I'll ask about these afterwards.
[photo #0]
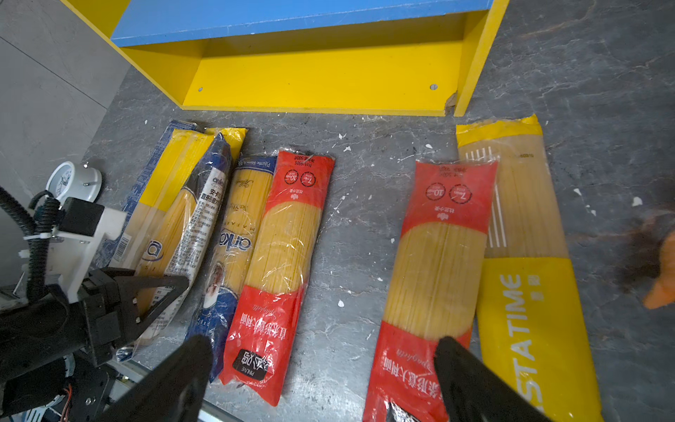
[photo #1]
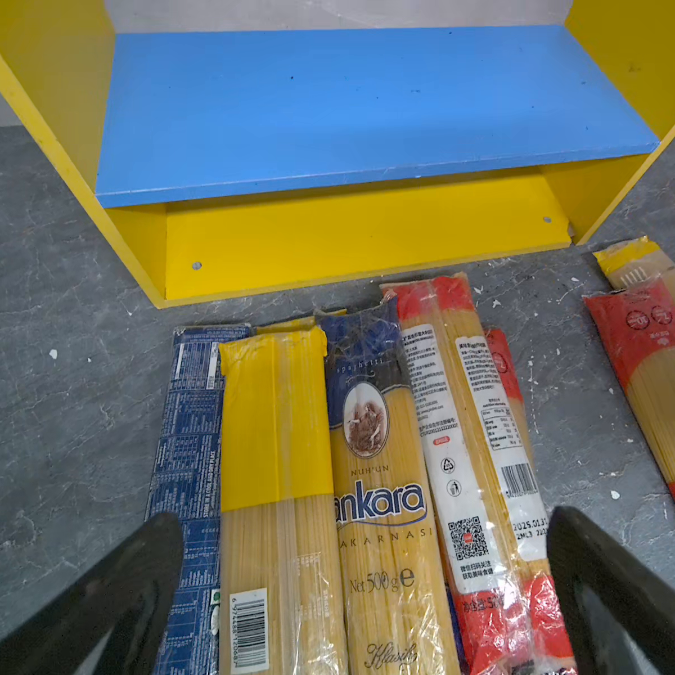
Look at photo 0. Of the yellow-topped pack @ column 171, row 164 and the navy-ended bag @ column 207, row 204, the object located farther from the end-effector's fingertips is the yellow-topped pack.
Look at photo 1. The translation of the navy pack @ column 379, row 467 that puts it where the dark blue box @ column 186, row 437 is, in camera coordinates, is 150 millimeters left, 17 millimeters up and 14 millimeters forward.
